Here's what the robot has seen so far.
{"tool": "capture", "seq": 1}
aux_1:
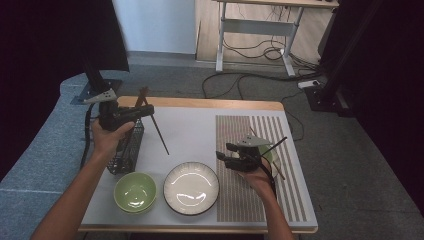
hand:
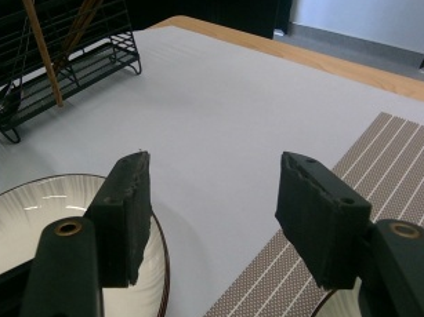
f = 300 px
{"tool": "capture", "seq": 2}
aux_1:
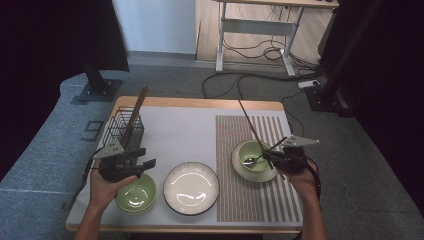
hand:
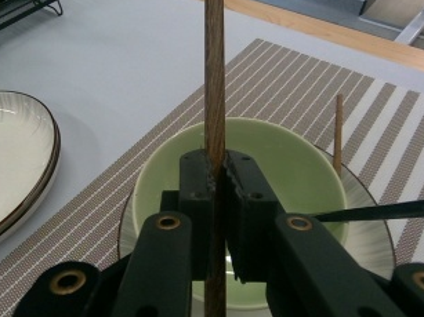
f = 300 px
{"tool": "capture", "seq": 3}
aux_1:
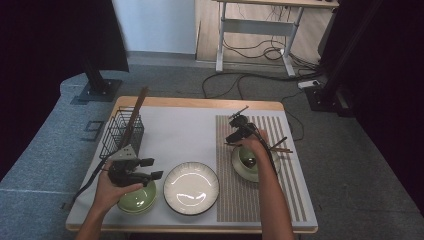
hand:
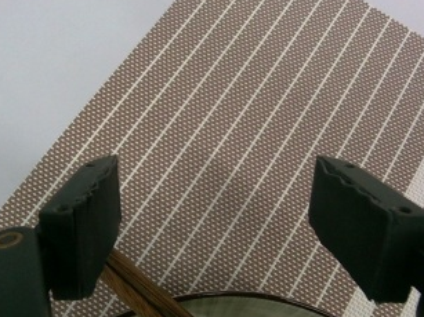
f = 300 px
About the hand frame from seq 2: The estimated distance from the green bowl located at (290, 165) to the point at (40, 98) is 30 cm.
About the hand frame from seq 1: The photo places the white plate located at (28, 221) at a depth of 24 cm.
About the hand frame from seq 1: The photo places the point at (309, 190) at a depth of 8 cm.
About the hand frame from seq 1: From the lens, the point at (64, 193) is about 24 cm away.
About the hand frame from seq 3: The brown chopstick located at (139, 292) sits 8 cm from the camera.
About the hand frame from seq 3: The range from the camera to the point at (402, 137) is 16 cm.
